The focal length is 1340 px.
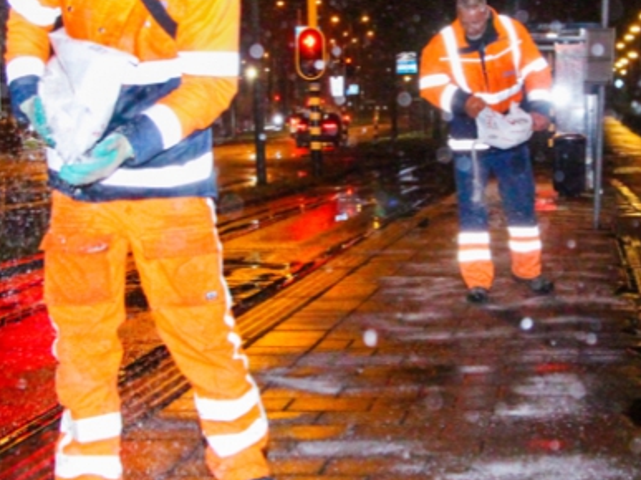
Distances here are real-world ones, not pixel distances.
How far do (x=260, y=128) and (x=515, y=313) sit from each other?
15680 millimetres

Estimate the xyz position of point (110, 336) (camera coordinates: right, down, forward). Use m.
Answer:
(-0.65, 0.30, 4.36)

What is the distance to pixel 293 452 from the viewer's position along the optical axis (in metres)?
5.66

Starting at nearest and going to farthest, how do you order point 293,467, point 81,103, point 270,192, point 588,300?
1. point 81,103
2. point 293,467
3. point 588,300
4. point 270,192

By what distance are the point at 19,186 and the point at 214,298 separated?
2508 cm

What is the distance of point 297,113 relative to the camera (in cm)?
5230

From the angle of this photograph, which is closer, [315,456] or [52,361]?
[315,456]

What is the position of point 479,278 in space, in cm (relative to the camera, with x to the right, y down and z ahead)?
(110, 27, 928)

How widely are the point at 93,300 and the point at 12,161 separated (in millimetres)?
41779

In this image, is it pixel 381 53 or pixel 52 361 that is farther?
pixel 381 53

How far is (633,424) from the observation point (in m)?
5.97

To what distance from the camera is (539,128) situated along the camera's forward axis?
8973 millimetres

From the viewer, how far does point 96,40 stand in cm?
434

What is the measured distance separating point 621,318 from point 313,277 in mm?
3245

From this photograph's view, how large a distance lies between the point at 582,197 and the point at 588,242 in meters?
6.42

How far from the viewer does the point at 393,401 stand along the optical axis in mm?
6527

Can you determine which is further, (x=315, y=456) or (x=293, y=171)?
(x=293, y=171)

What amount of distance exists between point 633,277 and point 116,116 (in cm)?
739

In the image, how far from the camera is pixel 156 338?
28.0ft

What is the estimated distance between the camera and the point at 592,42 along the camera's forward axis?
1391 centimetres

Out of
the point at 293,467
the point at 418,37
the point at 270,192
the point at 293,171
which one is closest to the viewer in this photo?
the point at 293,467

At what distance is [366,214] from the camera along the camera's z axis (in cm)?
1855

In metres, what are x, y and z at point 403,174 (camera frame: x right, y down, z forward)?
(1.89, -1.49, 30.51)
